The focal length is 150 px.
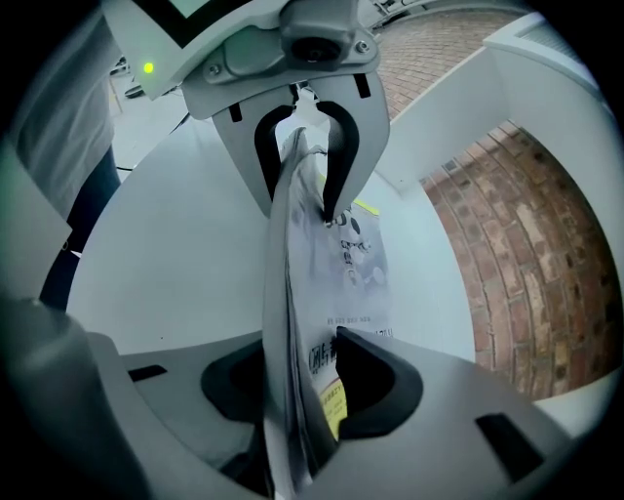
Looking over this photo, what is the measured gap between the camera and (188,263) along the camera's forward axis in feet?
0.265

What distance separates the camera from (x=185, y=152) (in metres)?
0.103

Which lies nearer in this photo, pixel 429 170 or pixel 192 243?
pixel 192 243

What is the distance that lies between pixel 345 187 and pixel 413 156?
496 mm

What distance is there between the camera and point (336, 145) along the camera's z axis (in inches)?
3.57

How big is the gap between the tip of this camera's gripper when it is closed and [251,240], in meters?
0.073

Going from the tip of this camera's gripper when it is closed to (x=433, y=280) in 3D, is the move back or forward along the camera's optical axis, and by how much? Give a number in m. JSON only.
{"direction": "forward", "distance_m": 0.176}

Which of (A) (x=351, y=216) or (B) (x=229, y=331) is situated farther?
(A) (x=351, y=216)

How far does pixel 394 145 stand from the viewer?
0.359 m

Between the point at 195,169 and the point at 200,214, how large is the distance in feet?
0.170

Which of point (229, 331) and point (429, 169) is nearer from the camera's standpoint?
point (229, 331)

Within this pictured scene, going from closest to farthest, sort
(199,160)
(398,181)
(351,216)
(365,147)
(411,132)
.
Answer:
(365,147)
(199,160)
(351,216)
(411,132)
(398,181)

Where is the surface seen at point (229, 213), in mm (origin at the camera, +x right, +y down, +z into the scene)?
(-65, -32, 110)

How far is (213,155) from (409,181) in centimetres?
59.3

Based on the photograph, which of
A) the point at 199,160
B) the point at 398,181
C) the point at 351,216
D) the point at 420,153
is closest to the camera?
the point at 199,160

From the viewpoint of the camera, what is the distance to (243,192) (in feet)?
0.407

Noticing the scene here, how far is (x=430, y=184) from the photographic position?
18.91 inches

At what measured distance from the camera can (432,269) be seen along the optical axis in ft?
1.015

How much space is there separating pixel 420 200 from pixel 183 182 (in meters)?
0.617

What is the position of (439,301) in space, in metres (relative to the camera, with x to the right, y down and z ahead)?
(0.293, 0.111, 0.267)

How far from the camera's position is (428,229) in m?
0.401

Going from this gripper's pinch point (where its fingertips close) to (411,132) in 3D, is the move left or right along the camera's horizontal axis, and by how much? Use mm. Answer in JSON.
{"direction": "right", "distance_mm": 303}

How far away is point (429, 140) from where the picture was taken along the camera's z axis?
318 millimetres

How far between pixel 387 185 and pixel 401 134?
0.529ft

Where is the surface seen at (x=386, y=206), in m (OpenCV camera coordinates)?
(0.173, -0.104, 0.308)

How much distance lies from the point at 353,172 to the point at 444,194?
1.989ft

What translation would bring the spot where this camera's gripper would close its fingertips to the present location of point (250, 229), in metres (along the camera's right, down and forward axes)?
(-0.042, -0.072, 0.008)
